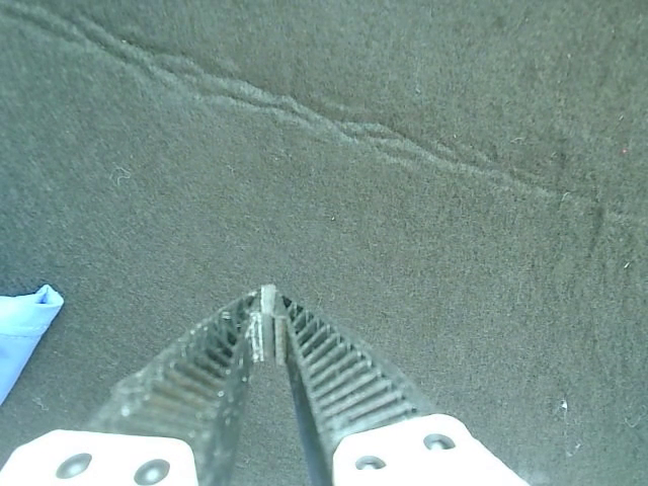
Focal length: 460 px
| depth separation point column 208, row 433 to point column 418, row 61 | 11.7 centimeters |
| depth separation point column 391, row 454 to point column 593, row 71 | 12.3 centimeters |
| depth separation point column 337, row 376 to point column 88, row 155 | 10.4 centimeters |
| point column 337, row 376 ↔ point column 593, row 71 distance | 18.4 centimeters |
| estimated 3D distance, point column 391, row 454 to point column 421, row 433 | 0.7 centimeters |
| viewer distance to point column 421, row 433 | 8.0 centimeters |
